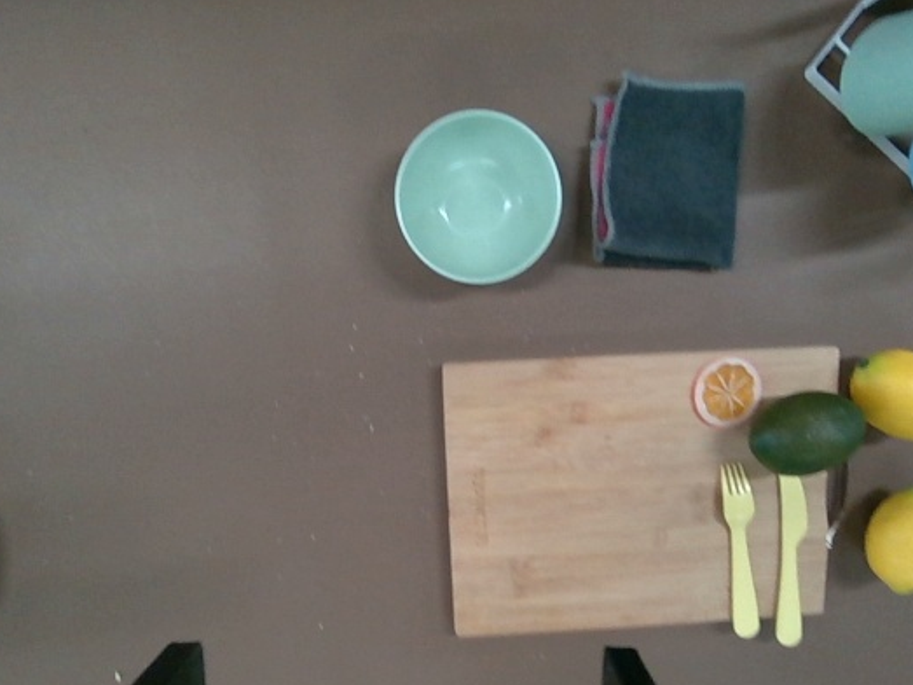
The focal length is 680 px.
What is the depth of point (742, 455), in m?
0.564
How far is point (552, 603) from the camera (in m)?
0.585
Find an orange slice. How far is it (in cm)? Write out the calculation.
Location: (727, 387)
Endpoints: (727, 357), (727, 425)
Apparent span = 425 − 357 = 68 px
Actual span ≈ 5.6 cm
Depth = focal length × actual span ÷ apparent span = 680 × 5.6 ÷ 68 = 56.0 cm
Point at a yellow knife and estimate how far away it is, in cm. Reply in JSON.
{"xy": [793, 505], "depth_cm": 57.2}
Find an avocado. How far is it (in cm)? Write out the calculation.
Location: (809, 430)
Endpoints: (807, 392), (807, 474)
Apparent span = 474 − 392 = 82 px
Actual span ≈ 6.4 cm
Depth = focal length × actual span ÷ apparent span = 680 × 6.4 ÷ 82 = 53.1 cm
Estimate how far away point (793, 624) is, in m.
0.587
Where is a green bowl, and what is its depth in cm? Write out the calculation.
Location: (479, 191)
Endpoints: (478, 110), (478, 283)
Apparent span = 283 − 110 = 173 px
Actual span ≈ 12.2 cm
Depth = focal length × actual span ÷ apparent span = 680 × 12.2 ÷ 173 = 48.0 cm
